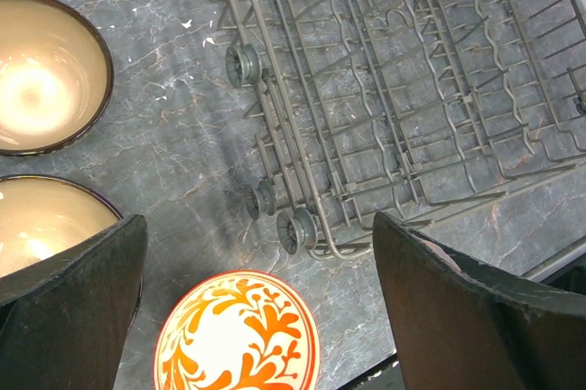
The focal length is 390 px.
What's the distance to the red-white bowl at (236, 336) from the camera position? Answer in a sentence.
The red-white bowl at (236, 336) appears at a camera distance of 30.1 cm.
The red-white bowl at (236, 336) sideways from the fingers: how far? Answer in a sentence.
The side offset from the fingertips to the red-white bowl at (236, 336) works out to 1.9 cm to the left.
